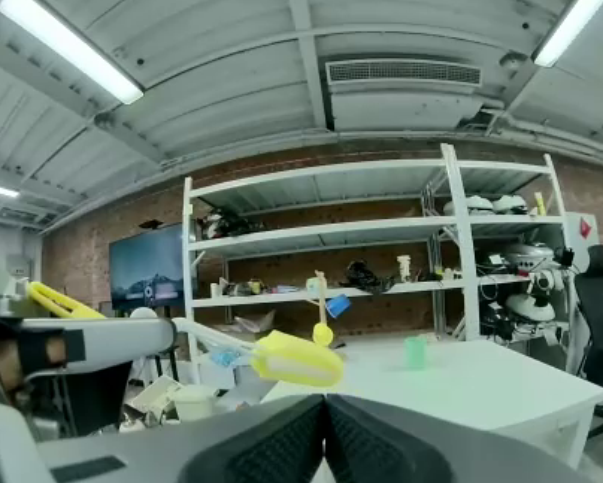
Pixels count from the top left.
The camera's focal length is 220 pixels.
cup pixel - x=415, y=352
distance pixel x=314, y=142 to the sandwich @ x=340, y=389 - not in frame
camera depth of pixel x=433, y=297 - 1.78 metres
